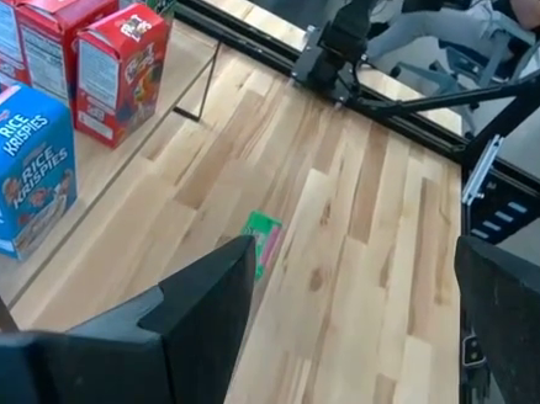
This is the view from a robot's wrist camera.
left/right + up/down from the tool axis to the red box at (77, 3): 21.8 centimeters left and 8.6 centimeters up
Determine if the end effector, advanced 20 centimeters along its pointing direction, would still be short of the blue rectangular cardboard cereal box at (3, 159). no
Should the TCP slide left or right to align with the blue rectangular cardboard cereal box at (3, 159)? left
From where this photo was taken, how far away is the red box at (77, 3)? 33.0 centimeters
